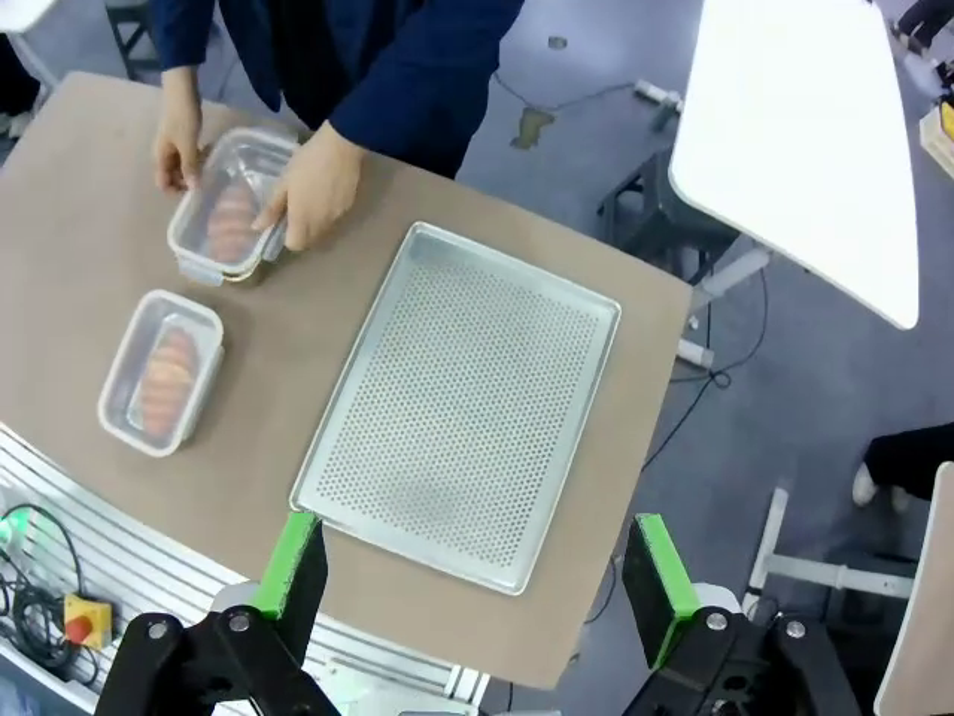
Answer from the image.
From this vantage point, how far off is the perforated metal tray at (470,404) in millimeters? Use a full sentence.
The depth of the perforated metal tray at (470,404) is 674 millimeters.

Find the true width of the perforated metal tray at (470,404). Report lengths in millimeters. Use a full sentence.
From the image, the width of the perforated metal tray at (470,404) is estimated at 309 millimeters.

